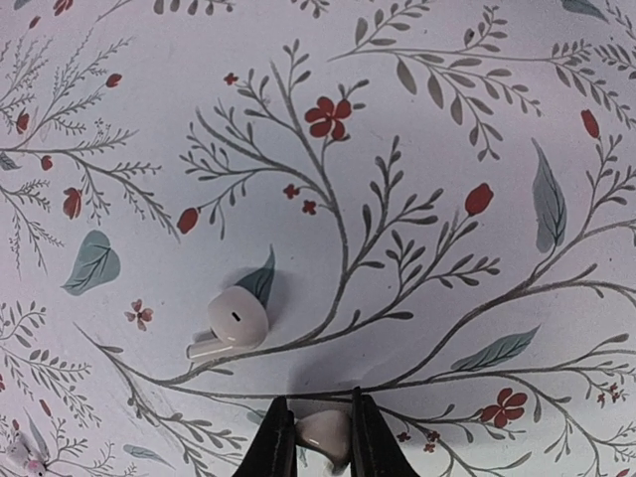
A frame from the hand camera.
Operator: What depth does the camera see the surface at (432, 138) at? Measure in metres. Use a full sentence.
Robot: Looking through the camera, the surface at (432, 138) is about 0.087 m away.
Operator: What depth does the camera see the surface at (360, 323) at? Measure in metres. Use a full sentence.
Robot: Looking through the camera, the surface at (360, 323) is about 0.093 m away.
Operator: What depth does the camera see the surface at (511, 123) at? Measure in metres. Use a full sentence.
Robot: Looking through the camera, the surface at (511, 123) is about 0.084 m away.
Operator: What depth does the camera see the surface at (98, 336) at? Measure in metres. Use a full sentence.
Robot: Looking through the camera, the surface at (98, 336) is about 0.104 m away.
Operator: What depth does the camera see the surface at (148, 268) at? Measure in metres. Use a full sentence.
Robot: Looking through the camera, the surface at (148, 268) is about 0.099 m away.
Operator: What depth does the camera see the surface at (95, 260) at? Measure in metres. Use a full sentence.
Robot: Looking through the camera, the surface at (95, 260) is about 0.102 m away.
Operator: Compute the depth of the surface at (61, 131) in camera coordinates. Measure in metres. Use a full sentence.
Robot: The distance between the lens and the surface at (61, 131) is 0.101 m.
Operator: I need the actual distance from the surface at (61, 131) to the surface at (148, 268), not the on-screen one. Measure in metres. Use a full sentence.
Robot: The real-world distance between the surface at (61, 131) and the surface at (148, 268) is approximately 0.069 m.
